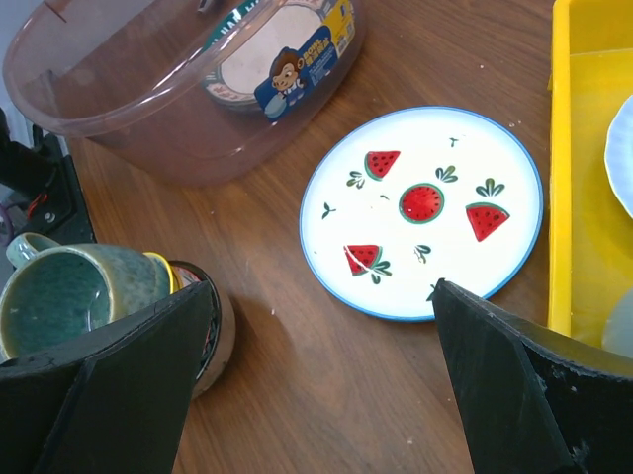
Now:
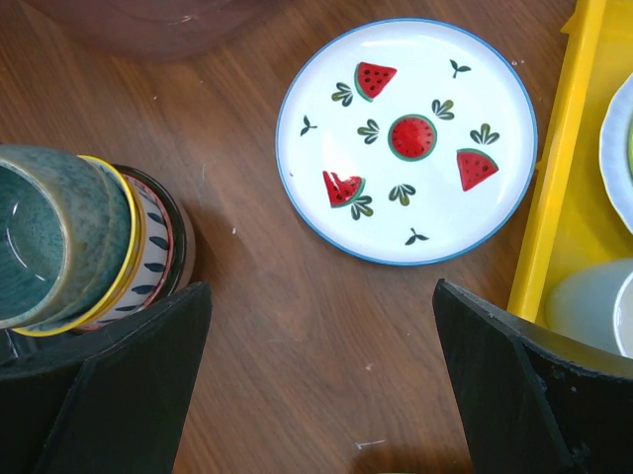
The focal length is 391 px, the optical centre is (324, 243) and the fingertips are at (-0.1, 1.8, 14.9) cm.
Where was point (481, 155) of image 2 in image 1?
[490, 206]
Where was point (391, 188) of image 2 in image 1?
[406, 250]
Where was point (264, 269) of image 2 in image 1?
[300, 344]
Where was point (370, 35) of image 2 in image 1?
[373, 129]
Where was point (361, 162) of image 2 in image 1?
[377, 232]
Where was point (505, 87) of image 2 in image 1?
[502, 144]
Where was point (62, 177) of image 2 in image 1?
[116, 259]
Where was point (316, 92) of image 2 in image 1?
[333, 182]
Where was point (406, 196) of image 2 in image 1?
[422, 255]
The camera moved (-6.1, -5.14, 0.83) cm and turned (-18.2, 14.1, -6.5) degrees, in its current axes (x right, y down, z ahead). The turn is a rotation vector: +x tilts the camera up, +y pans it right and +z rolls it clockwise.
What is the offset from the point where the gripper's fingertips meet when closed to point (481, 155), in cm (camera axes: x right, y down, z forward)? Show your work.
Same point in image 1: (490, 206)
Lens distortion: small
Corrected for the turn = (490, 206) rotated by (18.2, -14.1, 6.5) degrees = (403, 94)
Disparity in x = 403 − 481 = -78 px
Pixels from centre = 403 − 324 = 79 px
Depth = (focal length × move right − pixels from centre × move ahead) ÷ disparity = (391 × (-6.1) − 79 × 0.83) ÷ (-78) = (-2385.1 − 65.57) ÷ (-78) = -2450.67 ÷ (-78) = 31.4 cm
Right of the camera ≈ 12.8 cm
Down from the camera ≈ -7.1 cm
From the fingertips = (right, down, depth) − fingertips = (12.8, -7.1, 31.4) − (-0.1, 1.8, 14.9) = (12.9, -8.9, 16.5) cm
Would closing now pinch that exact spot? no
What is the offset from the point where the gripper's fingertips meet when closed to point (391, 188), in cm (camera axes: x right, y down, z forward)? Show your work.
Same point in image 1: (406, 250)
Lens distortion: small
Corrected for the turn = (406, 250) rotated by (18.2, -14.1, 6.5) degrees = (315, 127)
Disparity in x = 315 − 391 = -76 px
Pixels from centre = 315 − 324 = -9 px
Depth = (focal length × move right − pixels from centre × move ahead) ÷ disparity = (391 × (-6.1) − (-9) × 0.83) ÷ (-76) = (-2385.1 − (-7.47)) ÷ (-76) = -2377.63 ÷ (-76) = 31.3 cm
Right of the camera = (x − centre x) × depth ÷ focal length = (391 − 324) × 31.3 ÷ 391 = 5.4 cm
Down from the camera = (y − centre y) × depth ÷ focal length = (188 − 243) × 31.3 ÷ 391 = -4.4 cm
From the fingertips = (right, down, depth) − fingertips = (5.4, -4.4, 31.3) − (-0.1, 1.8, 14.9) = (5.5, -6.2, 16.4) cm
Would closing now pinch that exact spot? no
